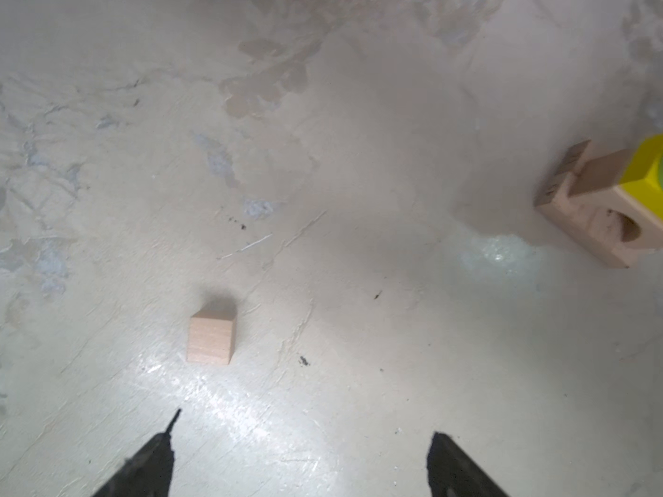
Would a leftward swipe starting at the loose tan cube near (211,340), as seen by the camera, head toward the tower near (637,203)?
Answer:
no
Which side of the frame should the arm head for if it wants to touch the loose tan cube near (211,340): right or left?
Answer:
left
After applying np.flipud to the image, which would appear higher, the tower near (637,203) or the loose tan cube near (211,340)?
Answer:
the loose tan cube
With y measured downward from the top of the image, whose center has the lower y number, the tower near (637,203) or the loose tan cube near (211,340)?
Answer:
the tower
